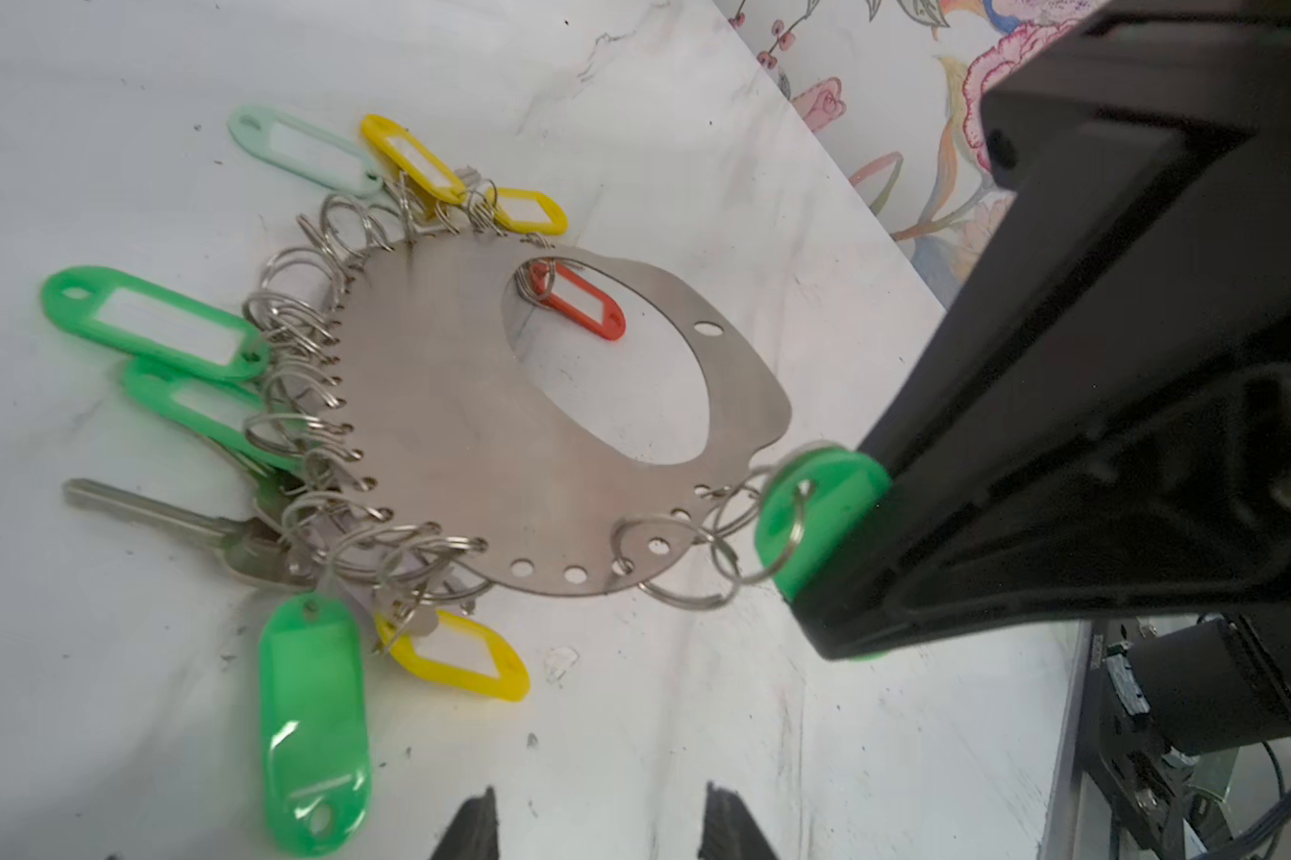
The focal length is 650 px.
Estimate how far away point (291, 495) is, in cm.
15.6
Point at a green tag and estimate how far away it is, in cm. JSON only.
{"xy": [110, 307], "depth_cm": 15.9}
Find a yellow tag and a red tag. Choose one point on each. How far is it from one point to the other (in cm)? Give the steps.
Yellow tag: at (385, 135), depth ≈ 24.4 cm
Red tag: at (609, 327), depth ≈ 27.9 cm
Offset across the image ≈ 10.4 cm
Depth offset = 27.9 - 24.4 = 3.5 cm
Total distance = √(offset across the image² + depth offset²) = √(10.4² + 3.5²) = 11.0 cm
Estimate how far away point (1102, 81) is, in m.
0.098
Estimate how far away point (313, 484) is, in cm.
13.7
